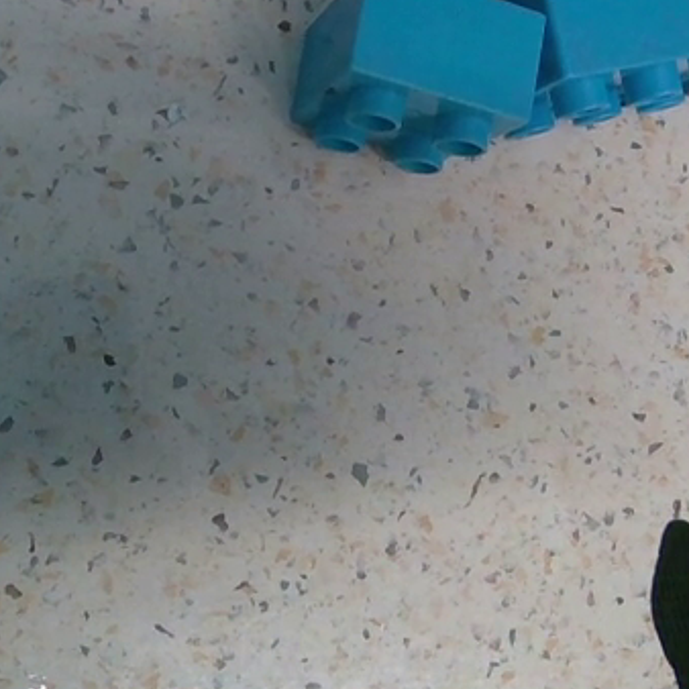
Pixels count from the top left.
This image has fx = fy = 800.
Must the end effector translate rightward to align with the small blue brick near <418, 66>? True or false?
true
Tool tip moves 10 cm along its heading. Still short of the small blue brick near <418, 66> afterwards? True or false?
false
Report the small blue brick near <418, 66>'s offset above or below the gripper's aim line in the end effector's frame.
up 4.6 cm
